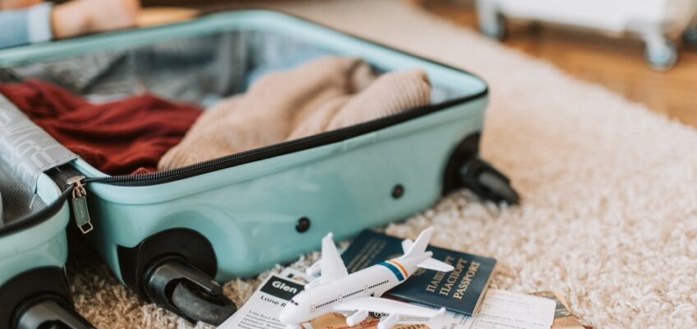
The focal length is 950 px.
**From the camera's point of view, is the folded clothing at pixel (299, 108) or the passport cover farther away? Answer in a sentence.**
The folded clothing is the farther one.

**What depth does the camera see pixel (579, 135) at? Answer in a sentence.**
Pixel (579, 135) sits about 109.8cm away.

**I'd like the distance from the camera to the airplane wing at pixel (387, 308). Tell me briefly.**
About 71.2cm.

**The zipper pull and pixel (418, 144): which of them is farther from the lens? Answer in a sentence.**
Pixel (418, 144) is more distant.

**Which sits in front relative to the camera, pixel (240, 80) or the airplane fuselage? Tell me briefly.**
Going with the airplane fuselage.

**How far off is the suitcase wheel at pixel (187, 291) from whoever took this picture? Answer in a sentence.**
The depth is 72.7cm.

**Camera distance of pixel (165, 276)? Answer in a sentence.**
That's 73.0cm.

